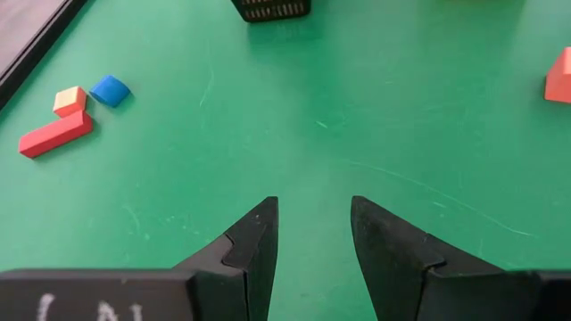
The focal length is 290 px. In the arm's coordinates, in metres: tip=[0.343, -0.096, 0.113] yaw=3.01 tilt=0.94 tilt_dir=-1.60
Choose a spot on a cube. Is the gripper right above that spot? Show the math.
Cube: at (70, 97)
Where the gripper would land: (326, 277)
Offset right in the image ~ -0.289 m
Offset up in the image ~ 0.210 m
Image right, in the arm's axes = (cos(yaw), sin(yaw)) = (cos(3.01), sin(3.01)) = (-0.991, 0.131)
Image up, in the arm's axes = (-sin(yaw), cos(yaw)) = (-0.131, -0.991)
Move = offset right * image right + offset up * image up = -0.289 * (-0.991, 0.131) + 0.210 * (-0.131, -0.991) = (0.259, -0.246) m
Target = tip + move = (0.343, -0.096) + (0.259, -0.246) = (0.602, -0.342) m
Length of the move = sqrt(0.259**2 + (-0.246)**2) = 0.357 m
Lined up (within 0.02 m)? 0.357 >= 0.02, so no
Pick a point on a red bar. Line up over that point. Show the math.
Red bar: at (70, 127)
Where the gripper would land: (326, 277)
Offset right in the image ~ -0.269 m
Offset up in the image ~ 0.162 m
Image right, in the arm's axes = (cos(yaw), sin(yaw)) = (cos(3.01), sin(3.01)) = (-0.991, 0.131)
Image up, in the arm's axes = (-sin(yaw), cos(yaw)) = (-0.131, -0.991)
Move = offset right * image right + offset up * image up = -0.269 * (-0.991, 0.131) + 0.162 * (-0.131, -0.991) = (0.245, -0.196) m
Target = tip + move = (0.343, -0.096) + (0.245, -0.196) = (0.588, -0.292) m
Length of the move = sqrt(0.245**2 + (-0.196)**2) = 0.314 m
Lined up already (within 0.02 m)? 0.314 >= 0.02, so no
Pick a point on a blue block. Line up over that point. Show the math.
Blue block: at (110, 92)
Where the gripper would land: (326, 277)
Offset right in the image ~ -0.234 m
Offset up in the image ~ 0.209 m
Image right, in the arm's axes = (cos(yaw), sin(yaw)) = (cos(3.01), sin(3.01)) = (-0.991, 0.131)
Image up, in the arm's axes = (-sin(yaw), cos(yaw)) = (-0.131, -0.991)
Move = offset right * image right + offset up * image up = -0.234 * (-0.991, 0.131) + 0.209 * (-0.131, -0.991) = (0.205, -0.238) m
Target = tip + move = (0.343, -0.096) + (0.205, -0.238) = (0.548, -0.334) m
Length of the move = sqrt(0.205**2 + (-0.238)**2) = 0.314 m
Lined up already (within 0.02 m)? 0.314 >= 0.02, so no
